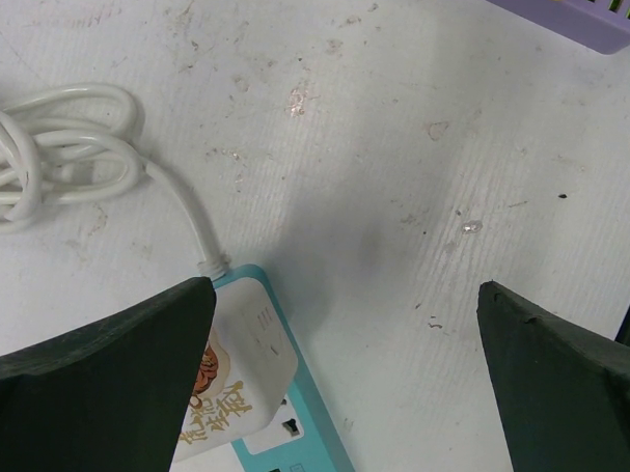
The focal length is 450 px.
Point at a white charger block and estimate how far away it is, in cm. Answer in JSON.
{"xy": [250, 358], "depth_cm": 18.2}
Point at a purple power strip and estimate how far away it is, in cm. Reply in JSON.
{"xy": [608, 15], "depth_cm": 21.5}
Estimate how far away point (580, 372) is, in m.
0.079
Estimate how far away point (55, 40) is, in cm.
24.6
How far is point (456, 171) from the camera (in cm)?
25.8
